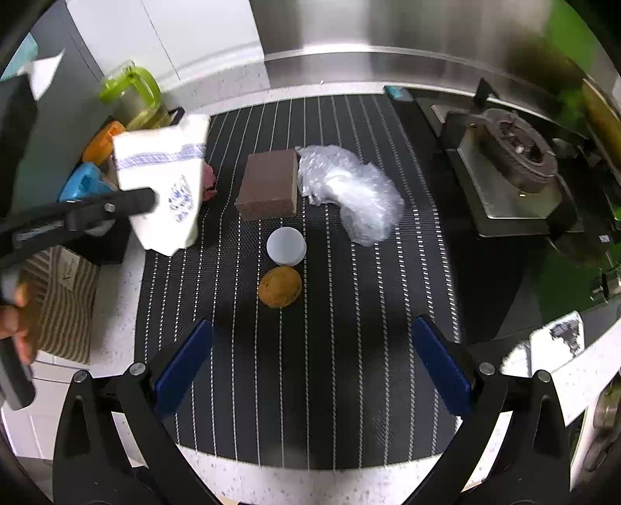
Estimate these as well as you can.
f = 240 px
Operator: Estimate the white lid's real width, not how big it looks in the image. Report lengths in centimetres. No need to be exact. Spell it out.
Robot: Three centimetres.
Operator: I want to know how far the brown sponge block at [268, 183] is from the brown round scrap at [280, 286]. Report lengths in centimetres. No need to be exact. Spell it out.
Robot: Nine centimetres.
